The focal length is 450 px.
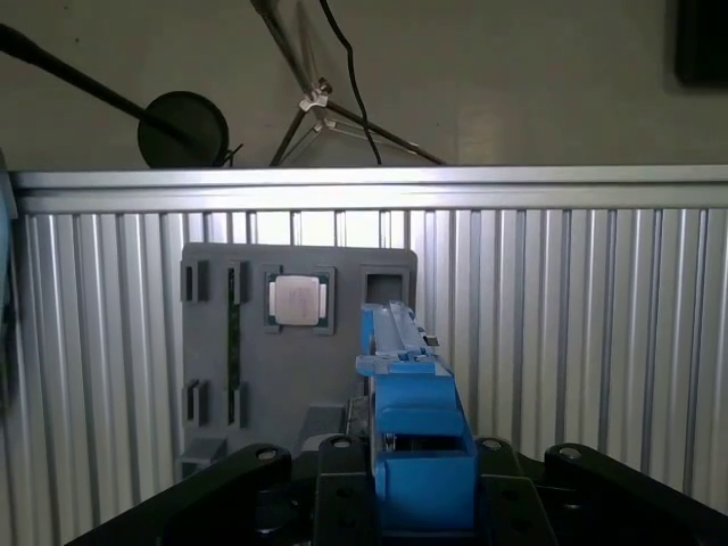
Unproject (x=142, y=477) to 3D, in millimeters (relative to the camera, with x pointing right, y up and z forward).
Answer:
(-206, -185, 416)

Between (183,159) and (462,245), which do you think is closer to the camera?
(462,245)

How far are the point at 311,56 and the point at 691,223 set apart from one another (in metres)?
1.046

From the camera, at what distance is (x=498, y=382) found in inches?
15.94

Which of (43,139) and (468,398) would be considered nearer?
(468,398)

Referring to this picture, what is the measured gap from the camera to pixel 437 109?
1183mm

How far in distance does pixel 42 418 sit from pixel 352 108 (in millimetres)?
999

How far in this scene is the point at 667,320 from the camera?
399mm

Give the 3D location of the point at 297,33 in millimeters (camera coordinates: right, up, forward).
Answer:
(-174, 649, 1180)

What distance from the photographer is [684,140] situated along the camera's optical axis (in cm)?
117.0

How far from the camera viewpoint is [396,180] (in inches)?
15.57

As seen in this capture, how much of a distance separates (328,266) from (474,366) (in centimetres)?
15.9

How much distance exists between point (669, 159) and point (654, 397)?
1.035m

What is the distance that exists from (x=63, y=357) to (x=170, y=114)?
3.116ft

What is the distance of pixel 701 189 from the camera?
394 millimetres

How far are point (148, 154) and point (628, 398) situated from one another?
3.980 feet

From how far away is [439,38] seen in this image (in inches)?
46.23

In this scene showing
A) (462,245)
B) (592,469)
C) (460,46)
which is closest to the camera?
(592,469)

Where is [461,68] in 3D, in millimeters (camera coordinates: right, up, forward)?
(257, 553, 1176)

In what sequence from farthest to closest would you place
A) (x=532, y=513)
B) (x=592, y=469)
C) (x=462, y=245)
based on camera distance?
(x=462, y=245) > (x=592, y=469) > (x=532, y=513)

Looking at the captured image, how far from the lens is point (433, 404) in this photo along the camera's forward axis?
0.111 metres

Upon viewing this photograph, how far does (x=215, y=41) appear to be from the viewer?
1.196 metres

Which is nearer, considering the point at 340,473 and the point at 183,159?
the point at 340,473
